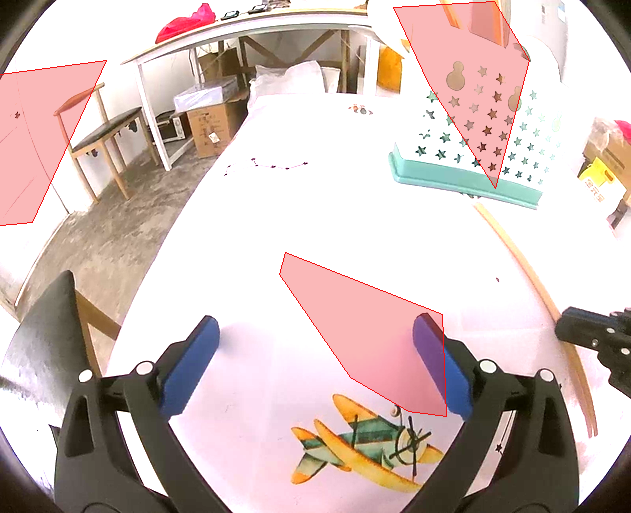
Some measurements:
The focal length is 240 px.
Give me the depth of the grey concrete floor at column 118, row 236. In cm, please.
82.8 centimeters
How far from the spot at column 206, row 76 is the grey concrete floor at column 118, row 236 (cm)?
127.1 centimeters
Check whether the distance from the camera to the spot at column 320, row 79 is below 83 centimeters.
nope
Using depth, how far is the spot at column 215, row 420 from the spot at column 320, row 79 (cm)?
152.4 centimeters
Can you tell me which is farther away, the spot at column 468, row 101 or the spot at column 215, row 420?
the spot at column 468, row 101
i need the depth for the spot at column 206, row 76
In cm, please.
126.8 centimeters
